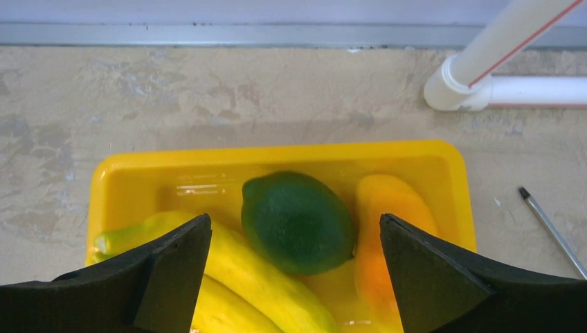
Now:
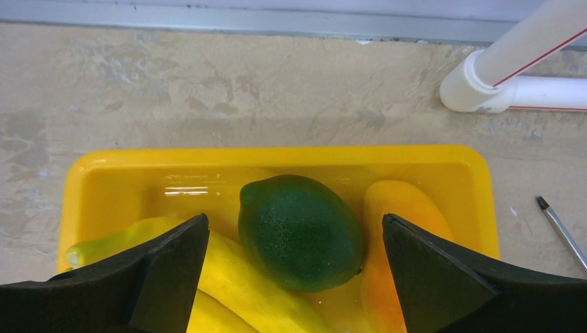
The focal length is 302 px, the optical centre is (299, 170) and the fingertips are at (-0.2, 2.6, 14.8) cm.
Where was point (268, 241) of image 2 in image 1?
[266, 228]
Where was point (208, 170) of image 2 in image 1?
[215, 169]
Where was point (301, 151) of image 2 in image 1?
[296, 149]
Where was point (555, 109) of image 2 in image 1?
[533, 106]
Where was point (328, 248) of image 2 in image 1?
[320, 234]
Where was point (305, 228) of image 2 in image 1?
[299, 218]
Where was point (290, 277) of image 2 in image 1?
[288, 260]
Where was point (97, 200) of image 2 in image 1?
[119, 197]
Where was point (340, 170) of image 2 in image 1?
[333, 165]
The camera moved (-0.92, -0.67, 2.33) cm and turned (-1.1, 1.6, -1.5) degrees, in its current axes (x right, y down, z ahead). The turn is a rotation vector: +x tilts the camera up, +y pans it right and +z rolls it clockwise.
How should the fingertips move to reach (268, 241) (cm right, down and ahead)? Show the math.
Same point in image 1: (266, 228)
Lens distortion: small
With the camera's turn undone = (266, 228) rotated by (1.1, -1.6, 1.5) degrees = (256, 221)
Shift in y = 221 − 241 = -20 px
Pixels from centre = 221 − 170 = 51 px
Depth = (focal length × move down − pixels from centre × move ahead) / shift = (302 × (-0.67) − 51 × 2.33) / (-20) = (-202.34 − 118.83) / (-20) = -321.17 / (-20) = 16.1 cm
Right of the camera = (x − centre x) × depth / focal length = (268 − 299) × 16.1 / 302 = -1.7 cm
Down from the camera = (y − centre y) × depth / focal length = (241 − 170) × 16.1 / 302 = 3.8 cm
From the fingertips = (right, down, depth) − fingertips = (-1.7, 3.8, 16.1) − (-0.2, 2.6, 14.8) = (-1.5, 1.2, 1.3) cm
Between the fingers? maybe
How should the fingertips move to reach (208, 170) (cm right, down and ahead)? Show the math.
Same point in image 1: (215, 169)
Lens distortion: small
With the camera's turn undone = (215, 169) rotated by (1.1, -1.6, 1.5) degrees = (206, 161)
Shift in y = 161 − 170 = -9 px, too small to triangulate
Depth by eye ≈ 18.1 cm
Right of the camera = (x − centre x) × depth / focal length = (208 − 299) × 18.1 / 302 = -5.5 cm
Down from the camera = (y − centre y) × depth / focal length = (170 − 170) × 18.1 / 302 = 0.0 cm
From the fingertips = (right, down, depth) − fingertips = (-5.5, 0.0, 18.1) − (-0.2, 2.6, 14.8) = (-5.3, -2.6, 3.3) cm
Between the fingers? no
